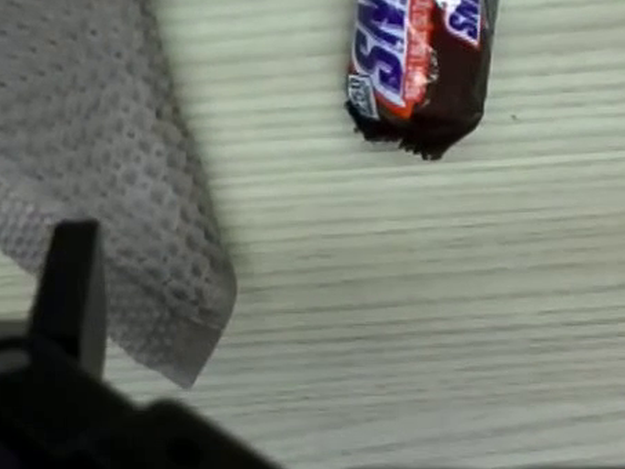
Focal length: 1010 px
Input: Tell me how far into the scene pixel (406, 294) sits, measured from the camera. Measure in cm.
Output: Approximately 26.7 cm.
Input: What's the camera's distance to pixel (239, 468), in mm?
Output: About 89 mm.
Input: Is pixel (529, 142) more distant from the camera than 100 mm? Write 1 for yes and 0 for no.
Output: 1
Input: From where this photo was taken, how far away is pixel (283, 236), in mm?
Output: 262 mm, roughly.
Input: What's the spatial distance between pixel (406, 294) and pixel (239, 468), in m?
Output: 0.180 m
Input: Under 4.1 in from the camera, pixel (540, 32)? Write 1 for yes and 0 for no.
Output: 0
